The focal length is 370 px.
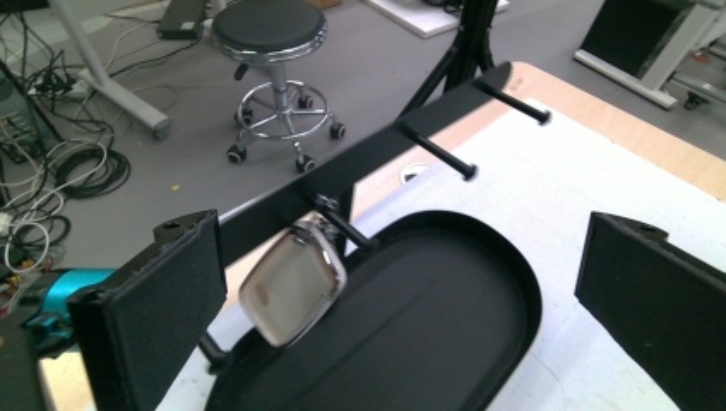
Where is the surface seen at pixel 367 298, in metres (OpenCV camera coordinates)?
(0.005, 0.083, 0.326)

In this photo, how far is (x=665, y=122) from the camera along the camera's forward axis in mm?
1615

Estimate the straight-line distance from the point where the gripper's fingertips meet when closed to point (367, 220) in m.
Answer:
0.272

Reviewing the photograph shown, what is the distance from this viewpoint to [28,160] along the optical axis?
1.205m

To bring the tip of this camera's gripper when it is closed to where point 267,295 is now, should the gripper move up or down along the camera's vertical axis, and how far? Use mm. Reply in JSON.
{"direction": "down", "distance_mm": 36}

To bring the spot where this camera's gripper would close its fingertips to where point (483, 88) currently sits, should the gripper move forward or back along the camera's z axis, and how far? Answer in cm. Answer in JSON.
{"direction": "forward", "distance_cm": 10.8}

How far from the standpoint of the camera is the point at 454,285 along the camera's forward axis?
0.341m

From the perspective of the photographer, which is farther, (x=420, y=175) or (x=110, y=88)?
(x=110, y=88)

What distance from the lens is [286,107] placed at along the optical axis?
1.242m

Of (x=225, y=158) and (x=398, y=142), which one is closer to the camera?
(x=398, y=142)

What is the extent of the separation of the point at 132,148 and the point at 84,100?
0.381m

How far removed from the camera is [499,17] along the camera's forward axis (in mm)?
2193

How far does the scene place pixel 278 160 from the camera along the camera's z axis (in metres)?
1.295

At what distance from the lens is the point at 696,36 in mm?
1539

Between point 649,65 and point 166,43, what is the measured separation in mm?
2267

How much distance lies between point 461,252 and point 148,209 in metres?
1.081

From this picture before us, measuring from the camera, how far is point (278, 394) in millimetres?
274

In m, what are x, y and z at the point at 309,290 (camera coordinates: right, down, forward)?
(-0.024, 0.039, 0.169)

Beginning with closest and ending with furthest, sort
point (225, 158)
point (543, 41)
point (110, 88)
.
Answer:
point (225, 158)
point (110, 88)
point (543, 41)

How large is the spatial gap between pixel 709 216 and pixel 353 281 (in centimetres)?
41.3

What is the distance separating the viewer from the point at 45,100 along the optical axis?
4.630ft

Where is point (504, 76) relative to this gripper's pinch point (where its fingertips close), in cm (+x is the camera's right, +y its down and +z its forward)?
(7.7, -8.5, 11.5)

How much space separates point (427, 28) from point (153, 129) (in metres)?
1.419

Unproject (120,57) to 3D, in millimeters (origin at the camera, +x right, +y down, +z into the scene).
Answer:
(-1089, -665, 1663)

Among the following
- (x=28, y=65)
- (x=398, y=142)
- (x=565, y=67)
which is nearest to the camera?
(x=398, y=142)

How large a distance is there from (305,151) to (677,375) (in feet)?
4.260

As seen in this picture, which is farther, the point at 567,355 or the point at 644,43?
the point at 644,43
